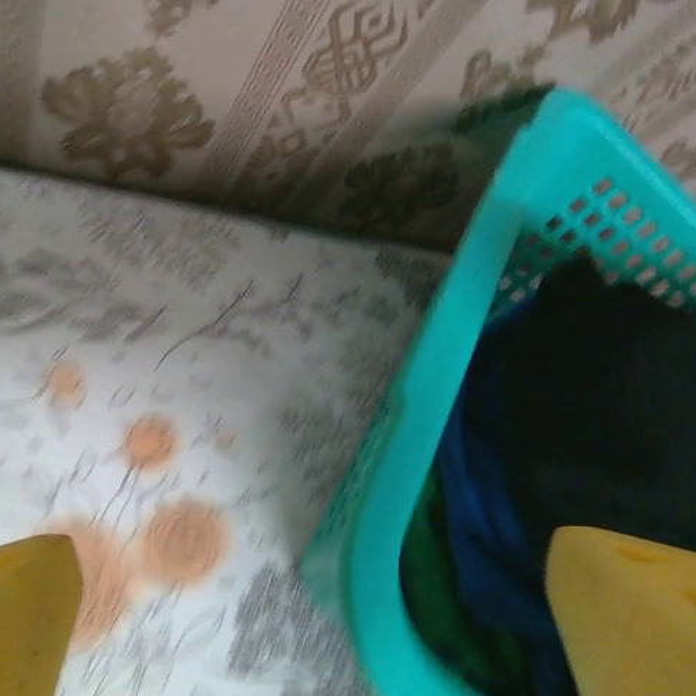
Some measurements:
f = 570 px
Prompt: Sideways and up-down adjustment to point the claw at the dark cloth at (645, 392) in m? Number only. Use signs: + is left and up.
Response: (-0.083, +0.002)

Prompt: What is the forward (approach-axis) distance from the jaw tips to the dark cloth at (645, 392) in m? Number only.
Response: 0.051

